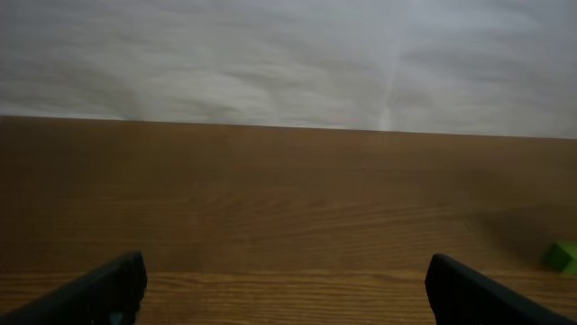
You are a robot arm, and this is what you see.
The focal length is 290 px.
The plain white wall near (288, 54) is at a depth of 22.8 inches.
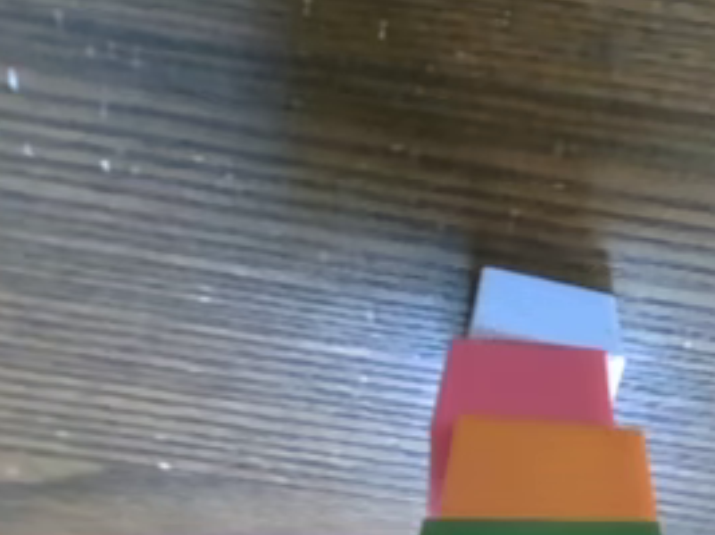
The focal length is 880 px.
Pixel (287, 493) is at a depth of 7.5 inches.
